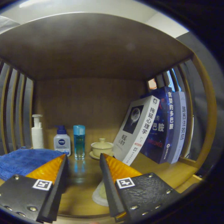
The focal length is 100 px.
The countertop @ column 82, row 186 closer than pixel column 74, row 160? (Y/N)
Y
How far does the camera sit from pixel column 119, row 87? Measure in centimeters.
Roughly 45.8 centimeters from the viewpoint.
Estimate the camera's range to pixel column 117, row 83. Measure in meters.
0.456 meters, roughly.
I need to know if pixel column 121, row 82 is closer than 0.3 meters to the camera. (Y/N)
N
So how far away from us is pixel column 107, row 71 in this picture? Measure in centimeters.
Looks like 37.8 centimeters.
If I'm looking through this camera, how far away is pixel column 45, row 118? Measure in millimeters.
The camera is 364 millimeters from pixel column 45, row 118.
